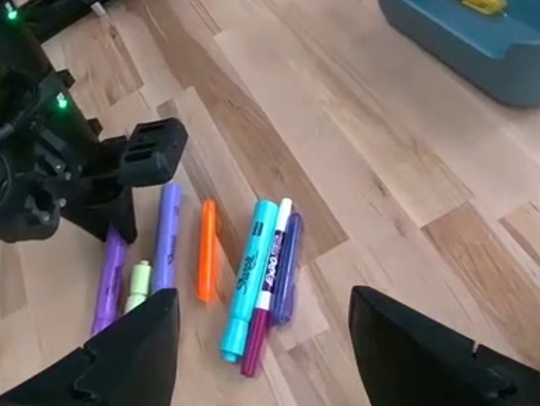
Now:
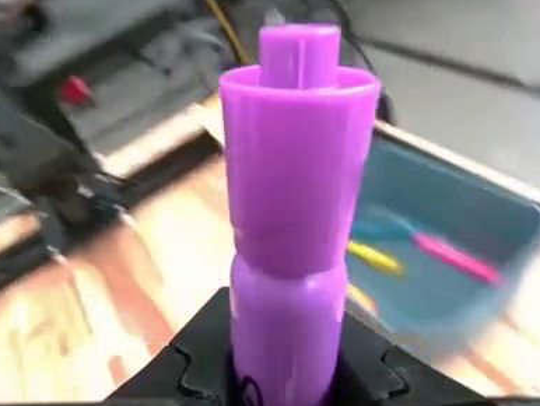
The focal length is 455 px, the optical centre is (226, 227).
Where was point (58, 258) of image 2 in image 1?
[95, 7]
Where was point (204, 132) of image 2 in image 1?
out of view
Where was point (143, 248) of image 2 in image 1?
out of view
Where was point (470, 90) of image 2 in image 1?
out of view
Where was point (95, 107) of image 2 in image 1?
out of view
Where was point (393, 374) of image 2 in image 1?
on the gripper
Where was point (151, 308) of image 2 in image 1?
[204, 55]
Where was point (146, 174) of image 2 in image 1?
out of view
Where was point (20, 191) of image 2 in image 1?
out of view
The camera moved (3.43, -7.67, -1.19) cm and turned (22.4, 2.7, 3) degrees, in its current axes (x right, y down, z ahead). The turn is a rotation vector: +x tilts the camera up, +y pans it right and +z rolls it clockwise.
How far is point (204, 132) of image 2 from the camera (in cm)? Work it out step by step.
In image 1: out of view, so can't triangulate
Depth by eye ≈ 73.7 cm
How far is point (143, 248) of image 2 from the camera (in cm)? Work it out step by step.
In image 1: out of view, so can't triangulate
Depth by eye ≈ 60.2 cm
